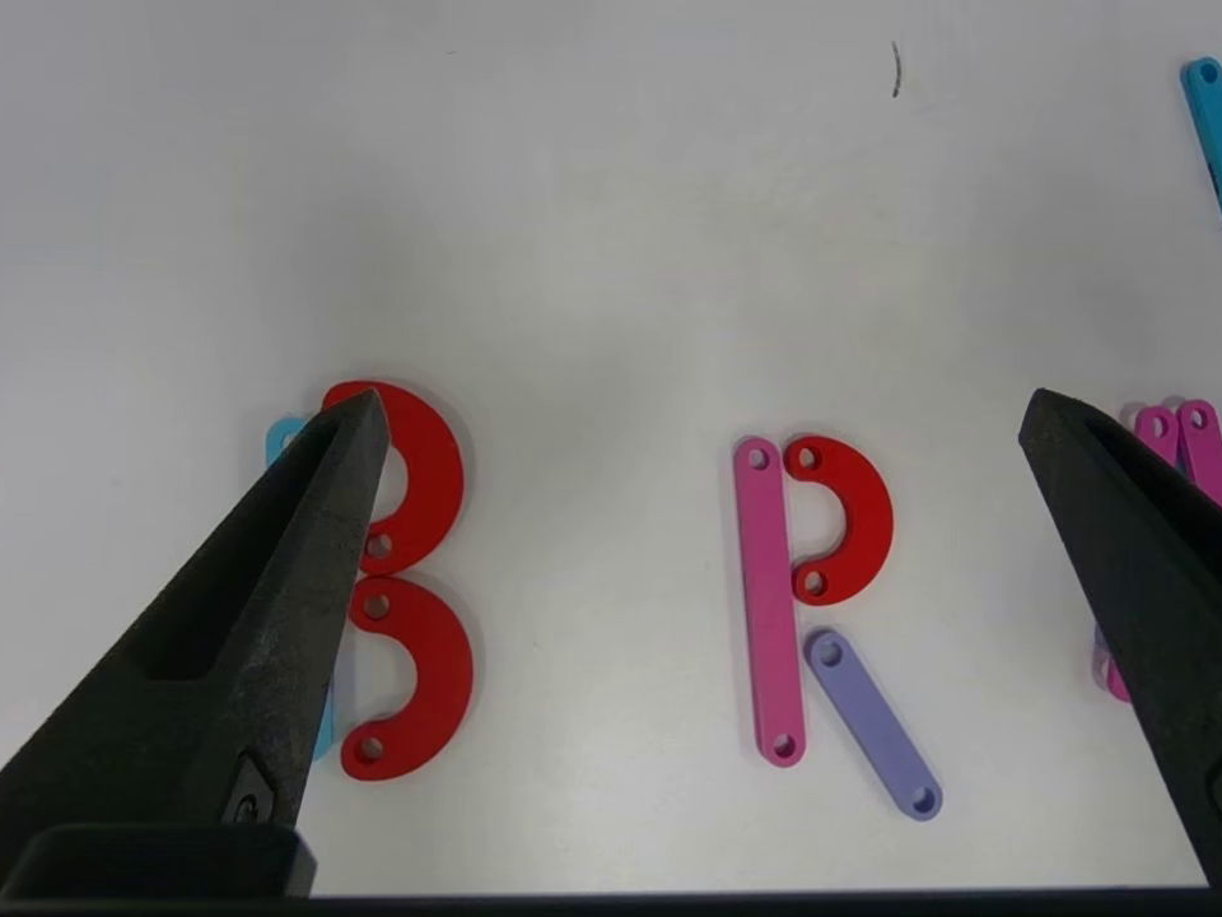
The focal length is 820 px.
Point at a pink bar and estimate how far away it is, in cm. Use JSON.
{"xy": [760, 492], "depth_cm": 33.3}
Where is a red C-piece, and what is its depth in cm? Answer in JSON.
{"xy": [828, 462], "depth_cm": 34.2}
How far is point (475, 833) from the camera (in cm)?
30.3
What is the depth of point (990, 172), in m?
0.378
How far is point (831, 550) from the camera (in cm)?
34.1
